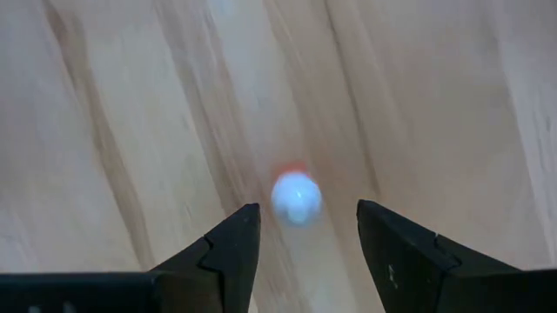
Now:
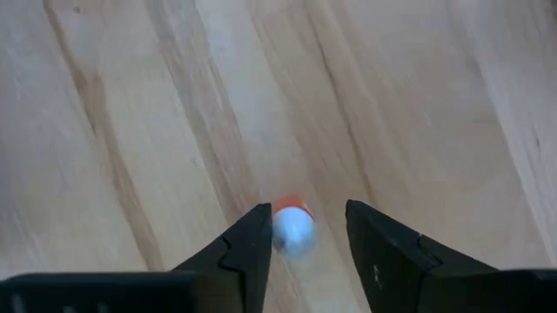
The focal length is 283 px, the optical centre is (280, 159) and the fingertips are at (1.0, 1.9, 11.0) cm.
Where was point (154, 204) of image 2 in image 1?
[139, 168]
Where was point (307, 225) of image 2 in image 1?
[312, 193]
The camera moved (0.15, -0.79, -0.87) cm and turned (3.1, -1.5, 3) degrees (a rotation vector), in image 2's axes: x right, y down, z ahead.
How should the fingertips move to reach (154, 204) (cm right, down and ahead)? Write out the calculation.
In image 1: (139, 168)
Lens distortion: small
Without the rotation = (139, 168) rotated by (-3.1, 1.5, -3) degrees = (149, 190)
Parallax in y = 190 − 204 = -14 px
Pixels from centre = 190 − 159 = 31 px
Depth = (focal length × move down − pixels from centre × move ahead) ÷ parallax = (283 × (-0.79) − 31 × (-0.87)) ÷ (-14) = (-223.57 − (-26.97)) ÷ (-14) = -196.6 ÷ (-14) = 14.0 cm
Right of the camera = (x − centre x) × depth ÷ focal length = (154 − 280) × 14.0 ÷ 283 = -6.2 cm
Down from the camera = (y − centre y) × depth ÷ focal length = (204 − 159) × 14.0 ÷ 283 = 2.2 cm
Offset = (right, down, depth) − fingertips = (-6.2, 2.2, 14.0) − (1.0, 1.9, 11.0) = (-7.2, 0.3, 3.0) cm
If I closed now, would that point be between the fingertips? no
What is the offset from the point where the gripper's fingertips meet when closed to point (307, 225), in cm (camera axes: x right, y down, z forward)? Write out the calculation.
In image 1: (312, 193)
Lens distortion: small
Without the rotation = (312, 193) rotated by (-3.1, 1.5, -3) degrees = (322, 207)
Parallax in y = 207 − 225 = -18 px
Pixels from centre = 207 − 159 = 48 px
Depth = (focal length × move down − pixels from centre × move ahead) ÷ parallax = (283 × (-0.79) − 48 × (-0.87)) ÷ (-18) = (-223.57 − (-41.76)) ÷ (-18) = -181.81 ÷ (-18) = 10.1 cm
Right of the camera = (x − centre x) × depth ÷ focal length = (307 − 280) × 10.1 ÷ 283 = 1.0 cm
Down from the camera = (y − centre y) × depth ÷ focal length = (225 − 159) × 10.1 ÷ 283 = 2.4 cm
Offset = (right, down, depth) − fingertips = (1.0, 2.4, 10.1) − (1.0, 1.9, 11.0) = (0.0, 0.5, -0.9) cm
If I closed now, would that point be between the fingertips? yes
